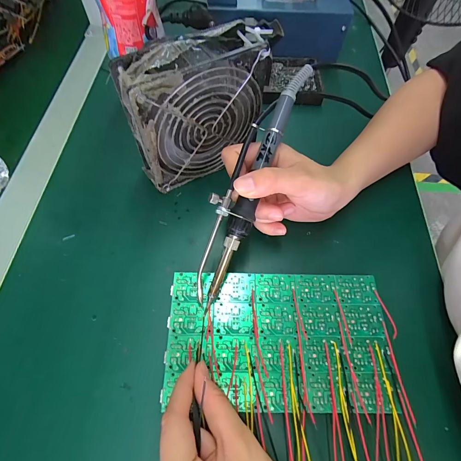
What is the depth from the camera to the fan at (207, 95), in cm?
26.4
